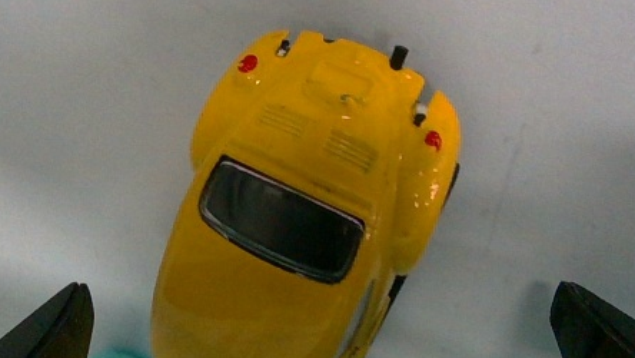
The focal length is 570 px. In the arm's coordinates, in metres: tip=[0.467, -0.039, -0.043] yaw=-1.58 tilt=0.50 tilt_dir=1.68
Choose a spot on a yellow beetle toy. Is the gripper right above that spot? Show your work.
Yellow beetle toy: at (308, 236)
Spot straight below the gripper: (311, 287)
Error right in the image: about 0.003 m
Error up in the image: about 0.021 m
Image right, in the arm's axes = (cos(yaw), sin(yaw)) = (cos(-1.58), sin(-1.58)) = (-0.009, -1.000)
Image up, in the arm's axes = (-sin(yaw), cos(yaw)) = (1.000, -0.009)
Move = error right * image right + error up * image up = 0.003 * (-0.009, -1.000) + 0.021 * (1.000, -0.009) = (0.021, -0.003) m
Goal = tip + move = (0.467, -0.039) + (0.021, -0.003) = (0.488, -0.042) m
Length of the move = sqrt(0.021^2 + (-0.003)^2) = 0.021 m
Lined up (within 0.02 m)? 0.021 >= 0.02, so no
